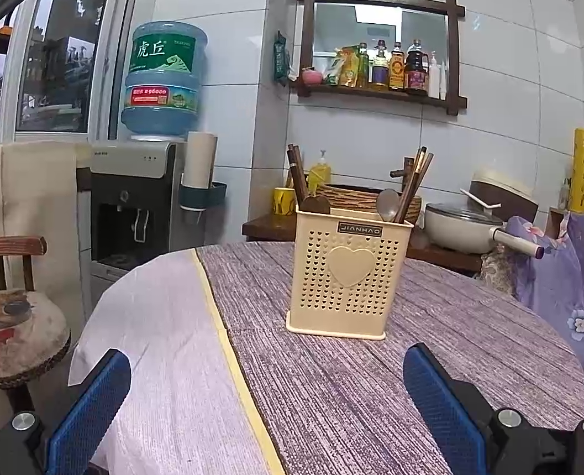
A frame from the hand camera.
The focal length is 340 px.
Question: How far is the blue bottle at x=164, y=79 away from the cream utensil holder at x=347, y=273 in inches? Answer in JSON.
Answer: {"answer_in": 33.8}

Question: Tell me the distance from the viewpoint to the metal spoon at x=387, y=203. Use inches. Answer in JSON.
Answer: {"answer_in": 17.1}

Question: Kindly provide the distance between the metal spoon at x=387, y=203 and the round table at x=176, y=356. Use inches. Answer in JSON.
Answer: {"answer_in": 12.6}

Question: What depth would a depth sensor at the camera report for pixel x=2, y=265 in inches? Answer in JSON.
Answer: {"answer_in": 23.0}

